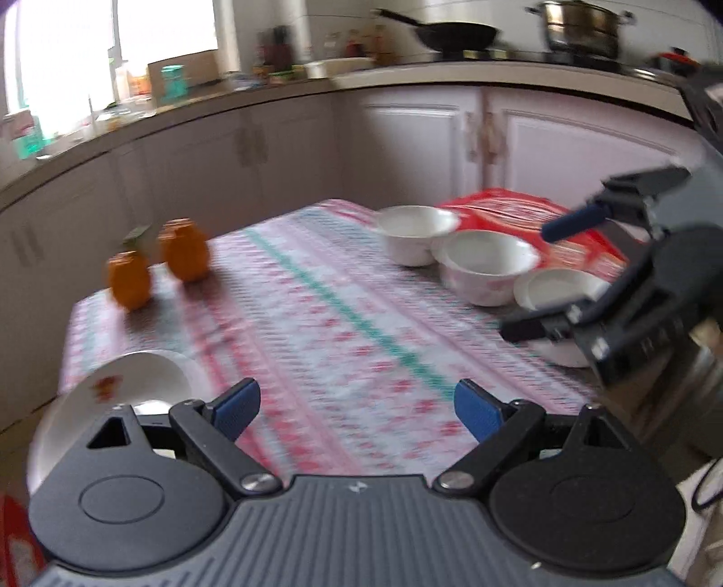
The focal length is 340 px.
Across the image, toward the large white bowl at pixel (154, 379), which way does the small white bowl at pixel (423, 223) need to go? Left or right?
Left.
In the robot's view, is the small white bowl at pixel (423, 223) narrower than 20 cm? Answer yes or no.
Yes.
On the screen, which way vertically is the small white bowl at pixel (423, 223) from the large white bowl at pixel (154, 379)? Up or down?
Up.
To reach the small white bowl at pixel (423, 223), which is stationary, would the large white bowl at pixel (154, 379) move closer to the camera or farther from the camera?
Farther.
